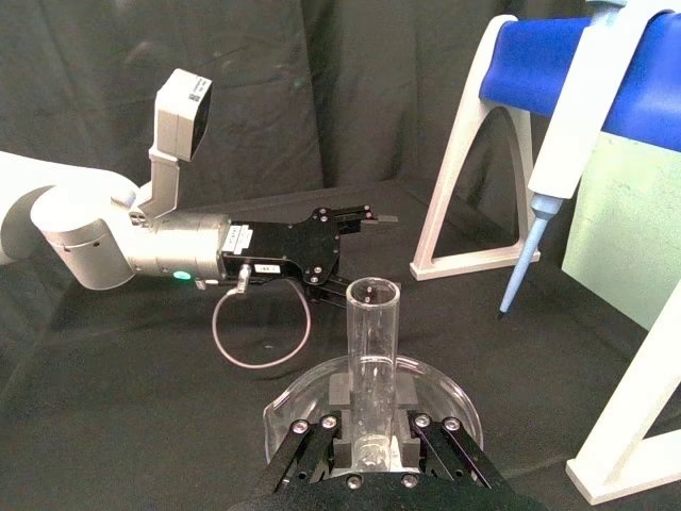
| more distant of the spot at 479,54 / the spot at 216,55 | the spot at 216,55 |
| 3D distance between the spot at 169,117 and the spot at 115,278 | 7.2 inches |
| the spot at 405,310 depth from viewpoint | 18.1 inches |
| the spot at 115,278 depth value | 14.4 inches |
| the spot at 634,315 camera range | 30.1 inches |
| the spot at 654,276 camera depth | 27.9 inches |
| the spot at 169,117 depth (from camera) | 9.7 inches |
